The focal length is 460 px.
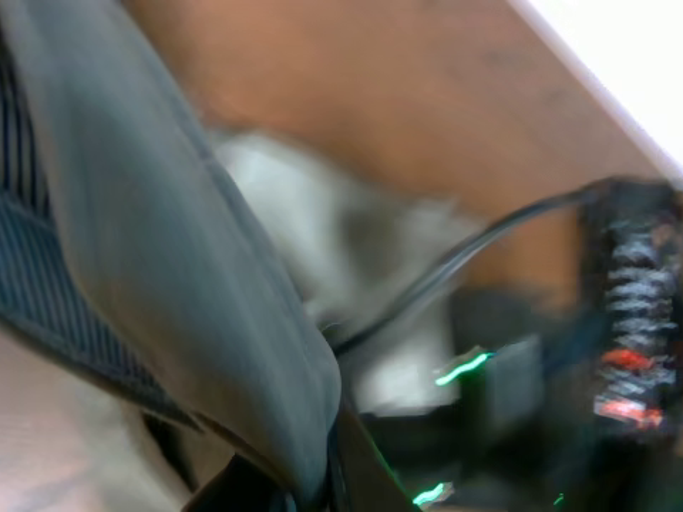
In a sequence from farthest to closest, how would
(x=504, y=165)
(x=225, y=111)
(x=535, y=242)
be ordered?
(x=535, y=242), (x=504, y=165), (x=225, y=111)

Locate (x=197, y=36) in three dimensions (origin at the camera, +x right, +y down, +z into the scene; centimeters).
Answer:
(-10.0, -15.1, 31.0)

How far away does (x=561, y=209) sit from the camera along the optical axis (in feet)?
2.239

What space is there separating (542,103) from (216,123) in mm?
500

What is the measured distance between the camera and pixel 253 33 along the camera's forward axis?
0.340m

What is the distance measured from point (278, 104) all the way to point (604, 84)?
26.61 inches

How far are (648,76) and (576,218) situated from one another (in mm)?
266

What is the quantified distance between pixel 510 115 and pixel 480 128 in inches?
2.81

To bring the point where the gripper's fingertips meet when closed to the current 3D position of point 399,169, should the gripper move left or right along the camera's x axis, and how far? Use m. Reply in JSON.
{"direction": "right", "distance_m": 0.062}

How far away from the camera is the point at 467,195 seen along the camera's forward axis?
525 millimetres

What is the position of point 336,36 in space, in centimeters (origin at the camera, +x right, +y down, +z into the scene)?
(-0.5, -18.8, 39.5)

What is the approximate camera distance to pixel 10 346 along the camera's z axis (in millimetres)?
236

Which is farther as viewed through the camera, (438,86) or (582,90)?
(582,90)

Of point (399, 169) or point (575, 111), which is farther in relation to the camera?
point (575, 111)

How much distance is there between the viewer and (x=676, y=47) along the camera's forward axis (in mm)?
698

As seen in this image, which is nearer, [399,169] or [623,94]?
[399,169]

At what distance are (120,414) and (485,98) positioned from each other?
19.59 inches

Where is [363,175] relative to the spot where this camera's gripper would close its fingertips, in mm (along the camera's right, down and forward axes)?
(27, -106, 322)

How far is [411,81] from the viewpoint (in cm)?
46.0

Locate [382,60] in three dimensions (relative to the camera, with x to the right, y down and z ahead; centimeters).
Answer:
(3.7, -18.1, 43.2)

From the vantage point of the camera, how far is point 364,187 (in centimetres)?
41.8

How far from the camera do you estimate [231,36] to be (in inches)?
12.87

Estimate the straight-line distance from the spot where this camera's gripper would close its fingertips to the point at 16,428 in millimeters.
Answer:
231

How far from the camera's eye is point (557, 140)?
67.3 centimetres

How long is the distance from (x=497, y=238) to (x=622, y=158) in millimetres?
441

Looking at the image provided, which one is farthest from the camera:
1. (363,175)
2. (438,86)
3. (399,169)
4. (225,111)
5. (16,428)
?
(438,86)

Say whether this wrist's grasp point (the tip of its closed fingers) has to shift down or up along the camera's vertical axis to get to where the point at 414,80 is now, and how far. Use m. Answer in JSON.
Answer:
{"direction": "up", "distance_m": 0.208}
